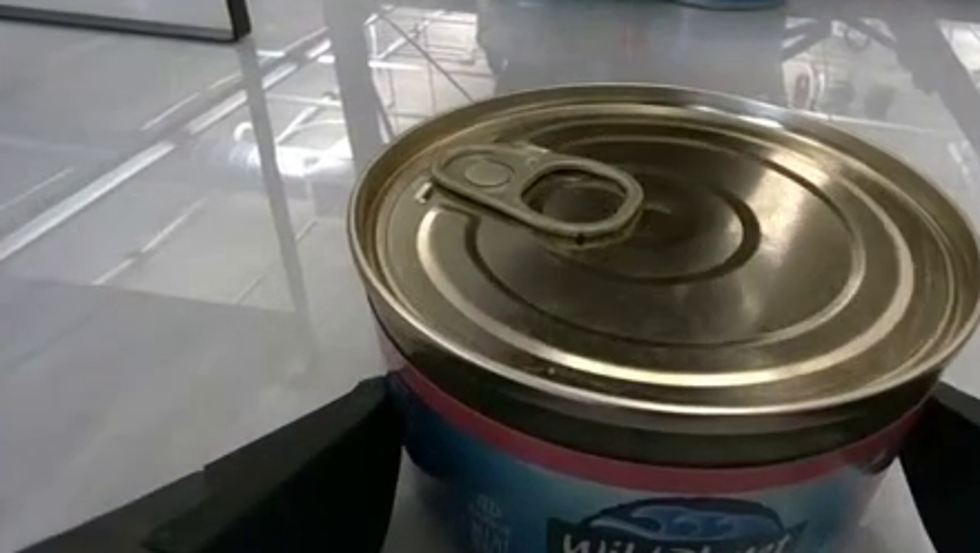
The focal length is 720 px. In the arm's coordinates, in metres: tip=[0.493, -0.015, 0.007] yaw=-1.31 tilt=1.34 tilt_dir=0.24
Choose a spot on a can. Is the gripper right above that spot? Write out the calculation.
Can: pixel (678, 279)
Where the gripper would land: (654, 411)
Offset right in the image ≈ 0.000 m
Offset up in the image ≈ -0.003 m
Image right, in the arm's axes = (cos(yaw), sin(yaw)) = (cos(-1.31), sin(-1.31)) = (0.258, -0.966)
Image up, in the arm's axes = (-sin(yaw), cos(yaw)) = (0.966, 0.258)
Move = offset right · image right + offset up · image up = 0.000 · (0.258, -0.966) + (-0.003) · (0.966, 0.258) = (-0.003, -0.001) m
Target = tip + move = (0.493, -0.015) + (-0.003, -0.001) = (0.490, -0.016) m
Length of the move = √((-0.003)² + (-0.001)²) = 0.003 m
Lined up (within 0.02 m)? 0.003 < 0.02, so yes
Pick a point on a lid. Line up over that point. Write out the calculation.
Lid: pixel (649, 244)
Where the gripper would land: (654, 411)
Offset right in the image ≈ -0.004 m
Offset up in the image ≈ 0.005 m
Image right, in the arm's axes = (cos(yaw), sin(yaw)) = (cos(-1.31), sin(-1.31)) = (0.258, -0.966)
Image up, in the arm's axes = (-sin(yaw), cos(yaw)) = (0.966, 0.258)
Move = offset right · image right + offset up · image up = -0.004 · (0.258, -0.966) + 0.005 · (0.966, 0.258) = (0.004, 0.005) m
Target = tip + move = (0.493, -0.015) + (0.004, 0.005) = (0.497, -0.010) m
Length of the move = √(0.004² + 0.005²) = 0.006 m
Lined up to begin with (within 0.02 m)? 0.006 < 0.02, so yes
